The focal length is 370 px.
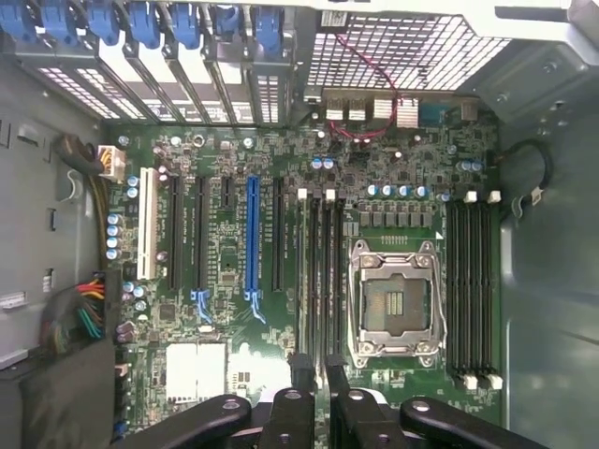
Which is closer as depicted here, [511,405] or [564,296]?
[564,296]

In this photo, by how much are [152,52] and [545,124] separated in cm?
25.9

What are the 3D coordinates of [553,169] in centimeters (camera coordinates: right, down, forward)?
(17.8, -4.1, 25.5)

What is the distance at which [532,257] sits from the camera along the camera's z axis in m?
0.278

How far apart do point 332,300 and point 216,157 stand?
0.151 metres

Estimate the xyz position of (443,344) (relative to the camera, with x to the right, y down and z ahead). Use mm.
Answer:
(117, 94, 298)

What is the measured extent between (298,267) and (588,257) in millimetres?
195

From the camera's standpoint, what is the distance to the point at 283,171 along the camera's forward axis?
0.998 ft

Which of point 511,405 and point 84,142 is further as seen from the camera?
point 511,405

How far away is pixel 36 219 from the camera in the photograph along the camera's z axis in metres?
0.220

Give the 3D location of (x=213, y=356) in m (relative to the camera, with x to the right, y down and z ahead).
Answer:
(-0.067, 0.100, 0.288)

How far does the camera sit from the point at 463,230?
0.307 meters

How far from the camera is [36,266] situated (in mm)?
222

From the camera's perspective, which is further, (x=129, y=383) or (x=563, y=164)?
(x=129, y=383)

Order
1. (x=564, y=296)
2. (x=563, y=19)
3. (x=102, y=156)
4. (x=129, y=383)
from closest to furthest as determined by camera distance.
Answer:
1. (x=563, y=19)
2. (x=564, y=296)
3. (x=102, y=156)
4. (x=129, y=383)

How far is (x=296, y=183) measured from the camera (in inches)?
11.98

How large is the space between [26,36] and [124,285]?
0.175 metres

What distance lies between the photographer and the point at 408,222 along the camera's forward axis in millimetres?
305

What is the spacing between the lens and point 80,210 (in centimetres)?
26.7

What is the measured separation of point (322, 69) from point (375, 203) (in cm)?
11.5

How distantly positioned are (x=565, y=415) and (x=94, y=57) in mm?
360

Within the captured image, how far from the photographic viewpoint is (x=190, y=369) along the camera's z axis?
11.23 inches

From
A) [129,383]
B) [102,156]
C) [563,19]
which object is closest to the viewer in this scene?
[563,19]
